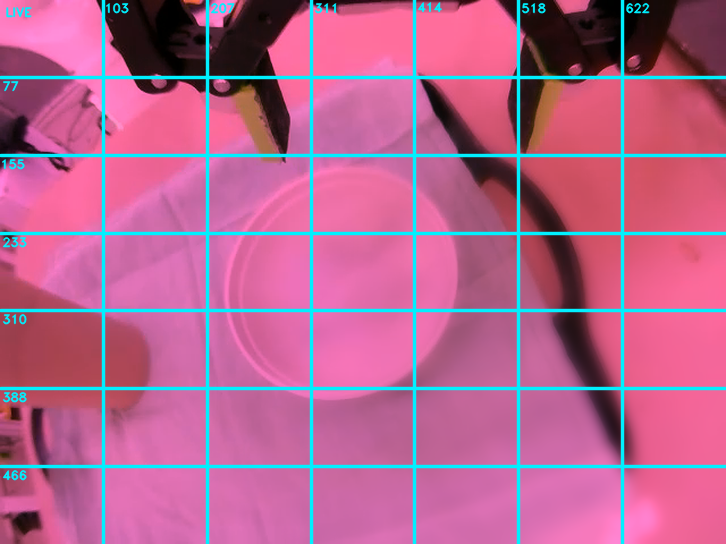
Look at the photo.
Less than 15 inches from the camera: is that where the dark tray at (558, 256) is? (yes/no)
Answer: yes
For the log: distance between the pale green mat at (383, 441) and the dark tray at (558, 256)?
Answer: 5.1 inches
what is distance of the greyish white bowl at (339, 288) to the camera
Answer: 8.8 inches
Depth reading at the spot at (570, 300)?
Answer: 7.2 inches
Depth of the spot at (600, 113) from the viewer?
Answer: 9.3 inches
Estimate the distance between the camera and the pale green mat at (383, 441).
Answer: 8.0 inches
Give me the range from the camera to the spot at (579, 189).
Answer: 8.9 inches
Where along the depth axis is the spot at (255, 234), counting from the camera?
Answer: 8.2 inches
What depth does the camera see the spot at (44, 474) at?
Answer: 9.1 inches
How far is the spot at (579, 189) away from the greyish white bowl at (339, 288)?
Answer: 6.1 inches
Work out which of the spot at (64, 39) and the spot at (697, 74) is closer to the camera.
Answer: the spot at (697, 74)
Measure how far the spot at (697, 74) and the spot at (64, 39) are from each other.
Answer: 26.4 inches
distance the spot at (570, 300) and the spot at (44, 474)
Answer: 15.7 inches
